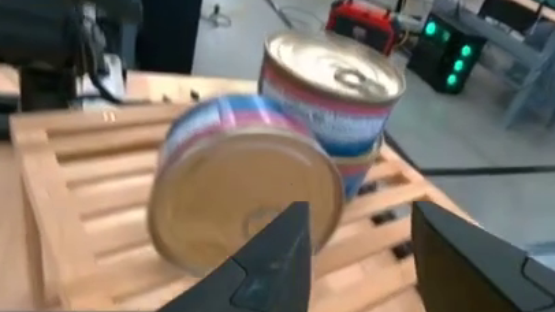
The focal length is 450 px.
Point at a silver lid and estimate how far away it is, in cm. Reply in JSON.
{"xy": [331, 62], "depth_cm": 26.6}
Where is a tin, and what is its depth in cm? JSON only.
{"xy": [246, 164], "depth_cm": 18.7}
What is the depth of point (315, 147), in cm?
19.4
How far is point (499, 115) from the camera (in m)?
3.425
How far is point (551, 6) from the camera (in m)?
3.085
